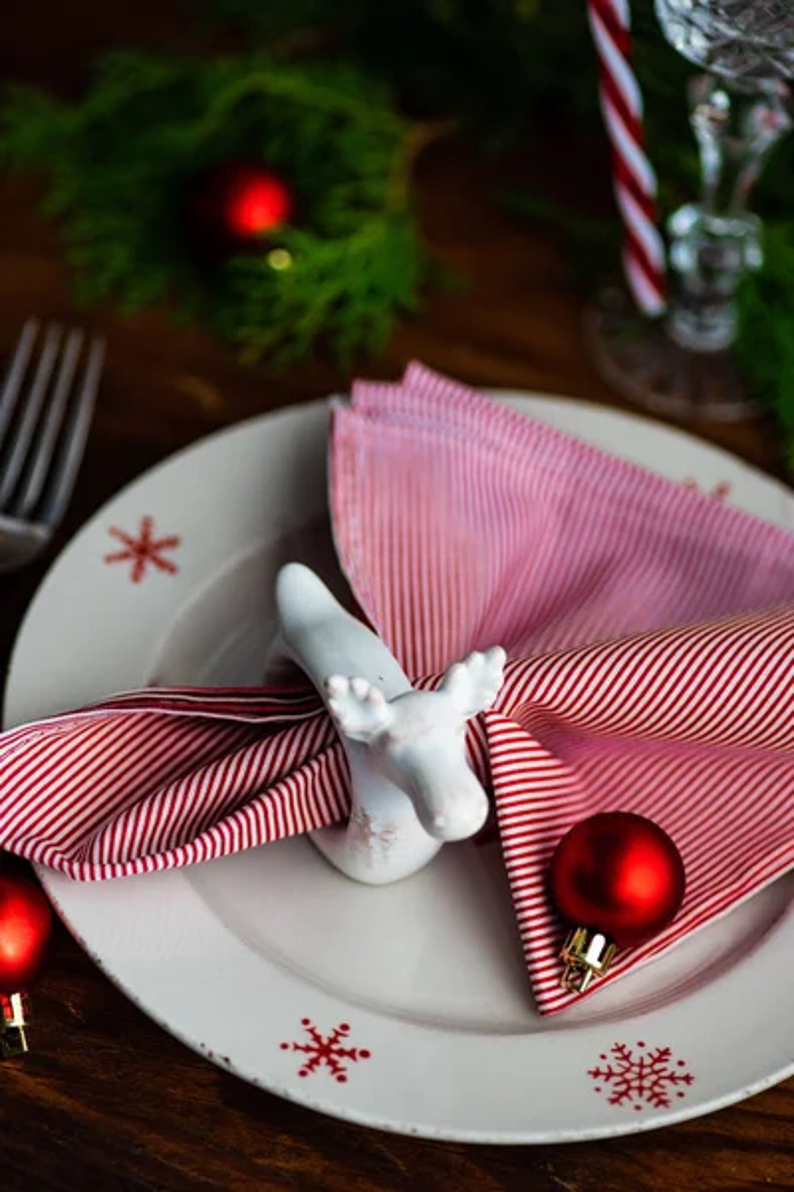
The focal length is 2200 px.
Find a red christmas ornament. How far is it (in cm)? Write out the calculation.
Position in the image: (612, 889)
Opposite edges: (574, 992), (640, 815)
Apparent size = sqrt((640 - 574)^2 + (992 - 815)^2) = 189 px
Actual size ≈ 3.7 cm
Distance from the camera = focal length * actual size / apparent size = 2200 * 3.7 / 189 = 43.1 cm
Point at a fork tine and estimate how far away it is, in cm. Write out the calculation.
Position in the image: (74, 438)
Opposite edges: (50, 525), (102, 338)
Apparent size = sqrt((102 - 50)^2 + (525 - 338)^2) = 194 px
Actual size ≈ 4.9 cm
Distance from the camera = focal length * actual size / apparent size = 2200 * 4.9 / 194 = 55.6 cm
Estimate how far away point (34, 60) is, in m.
0.70
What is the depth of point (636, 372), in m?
0.61
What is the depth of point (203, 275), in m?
0.62
